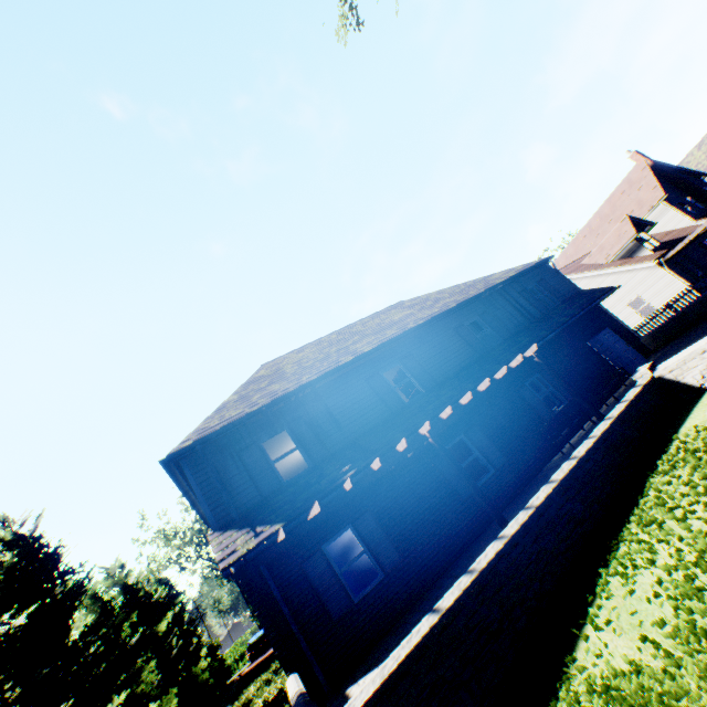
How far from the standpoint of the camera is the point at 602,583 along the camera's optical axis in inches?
193

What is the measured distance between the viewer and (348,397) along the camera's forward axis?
1244 cm

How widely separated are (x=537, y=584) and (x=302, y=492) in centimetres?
601

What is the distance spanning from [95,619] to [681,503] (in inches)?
934

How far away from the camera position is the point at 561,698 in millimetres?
3934

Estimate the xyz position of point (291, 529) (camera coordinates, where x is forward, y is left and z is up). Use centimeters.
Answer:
(847, 150, -422)

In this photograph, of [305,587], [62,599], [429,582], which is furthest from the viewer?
[62,599]

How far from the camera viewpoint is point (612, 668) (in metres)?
3.77

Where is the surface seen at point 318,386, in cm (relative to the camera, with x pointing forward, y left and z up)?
(1243, 122, -115)

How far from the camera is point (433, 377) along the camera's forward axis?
1368 cm

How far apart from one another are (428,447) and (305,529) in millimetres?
6019

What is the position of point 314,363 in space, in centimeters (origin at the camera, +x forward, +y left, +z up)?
(1445, 160, -43)

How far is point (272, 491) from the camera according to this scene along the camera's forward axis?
400 inches

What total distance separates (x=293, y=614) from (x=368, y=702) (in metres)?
5.18

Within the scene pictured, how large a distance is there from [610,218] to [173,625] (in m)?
50.6

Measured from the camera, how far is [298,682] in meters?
7.01

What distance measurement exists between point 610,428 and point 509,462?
206 inches

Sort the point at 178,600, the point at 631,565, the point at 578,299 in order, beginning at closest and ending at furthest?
the point at 631,565, the point at 578,299, the point at 178,600

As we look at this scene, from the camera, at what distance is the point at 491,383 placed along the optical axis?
35.1ft

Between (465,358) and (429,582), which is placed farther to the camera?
(465,358)

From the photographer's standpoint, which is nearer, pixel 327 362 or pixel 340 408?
pixel 340 408

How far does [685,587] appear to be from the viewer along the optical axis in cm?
384

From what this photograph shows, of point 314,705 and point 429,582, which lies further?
point 429,582
